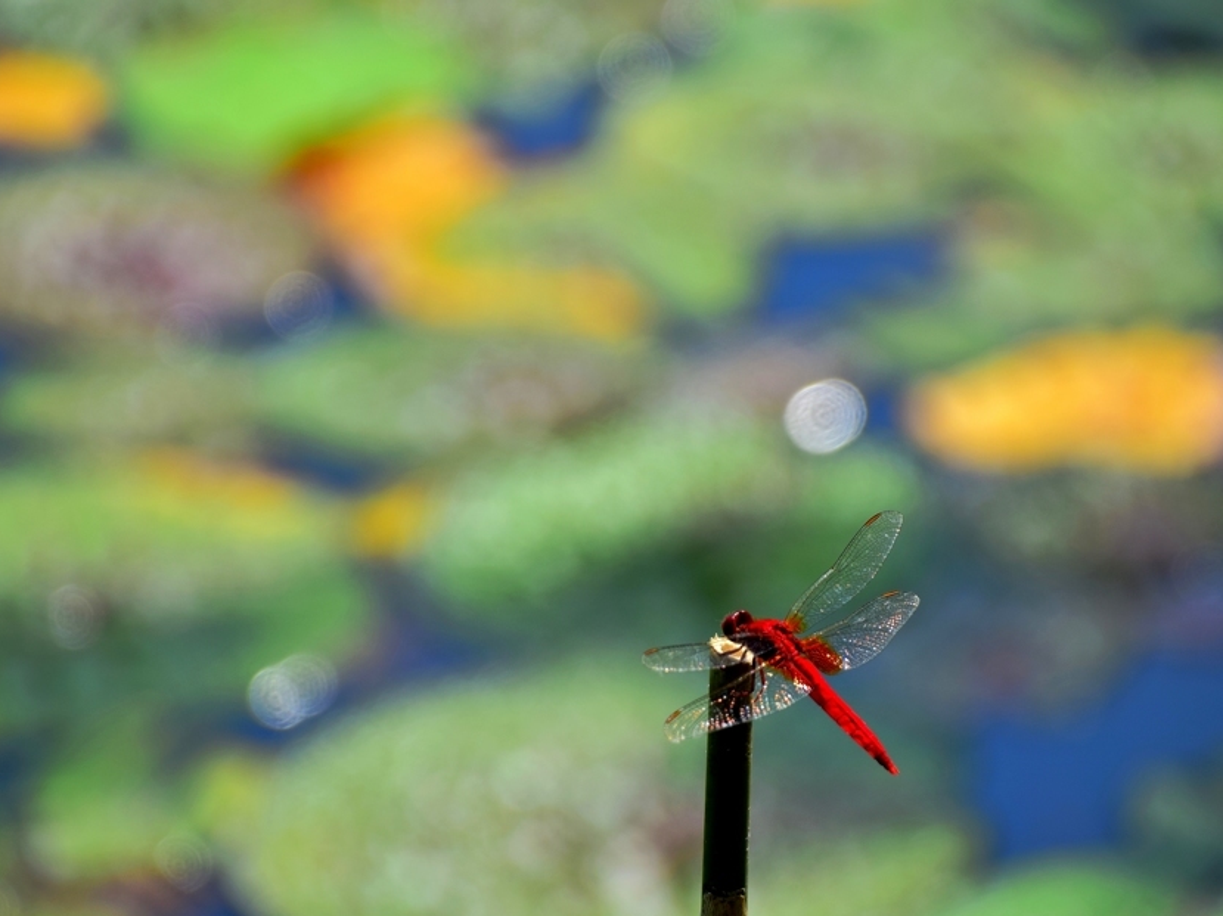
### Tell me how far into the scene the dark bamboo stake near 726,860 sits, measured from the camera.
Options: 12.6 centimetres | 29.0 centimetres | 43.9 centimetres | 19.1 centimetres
43.9 centimetres

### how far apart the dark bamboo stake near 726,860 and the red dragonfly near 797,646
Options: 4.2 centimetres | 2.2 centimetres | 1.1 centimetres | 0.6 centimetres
4.2 centimetres

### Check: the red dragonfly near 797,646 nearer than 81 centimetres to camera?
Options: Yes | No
Yes

